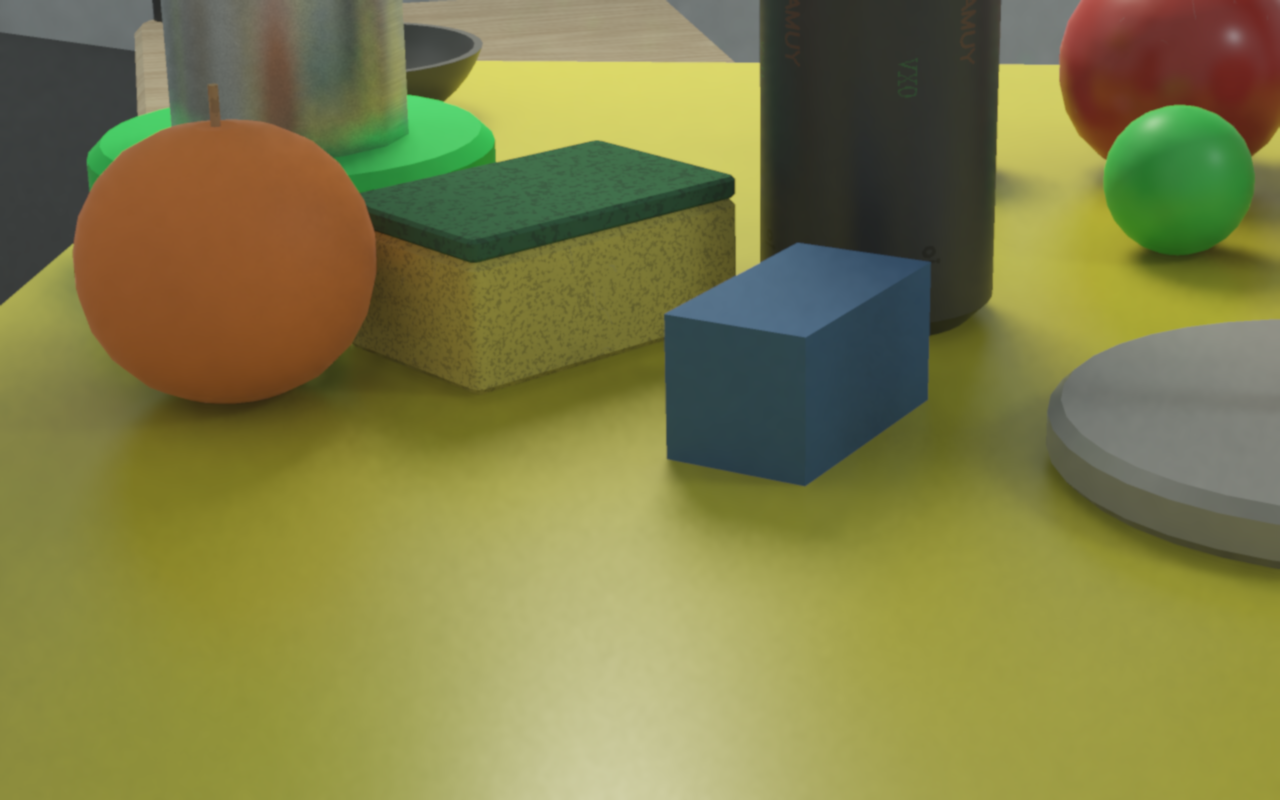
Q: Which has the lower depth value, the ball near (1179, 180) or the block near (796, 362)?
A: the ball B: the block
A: B: the block
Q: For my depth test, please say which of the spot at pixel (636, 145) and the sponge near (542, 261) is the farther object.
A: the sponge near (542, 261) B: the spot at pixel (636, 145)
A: B: the spot at pixel (636, 145)
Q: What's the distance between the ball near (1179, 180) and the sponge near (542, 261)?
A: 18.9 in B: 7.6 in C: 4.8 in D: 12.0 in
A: B: 7.6 in
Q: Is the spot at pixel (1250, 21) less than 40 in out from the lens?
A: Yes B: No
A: A: Yes
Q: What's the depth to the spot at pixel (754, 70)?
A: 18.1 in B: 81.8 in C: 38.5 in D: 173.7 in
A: C: 38.5 in
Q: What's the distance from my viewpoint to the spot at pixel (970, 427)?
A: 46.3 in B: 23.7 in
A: B: 23.7 in
